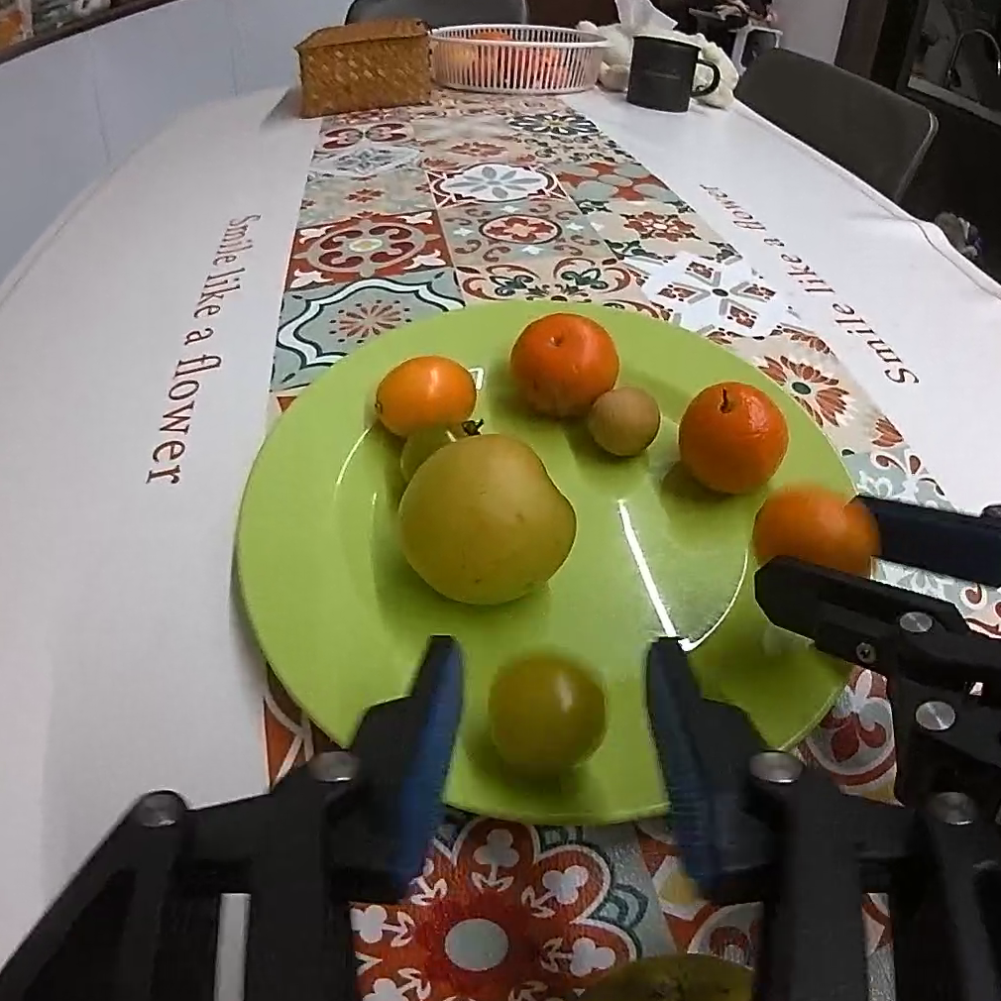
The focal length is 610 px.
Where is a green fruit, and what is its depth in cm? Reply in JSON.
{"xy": [547, 714], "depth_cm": 11.7}
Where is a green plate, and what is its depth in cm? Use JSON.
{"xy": [324, 520], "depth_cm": 19.1}
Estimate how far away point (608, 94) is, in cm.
68.9
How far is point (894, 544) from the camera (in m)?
0.148
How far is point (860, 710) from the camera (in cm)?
17.4
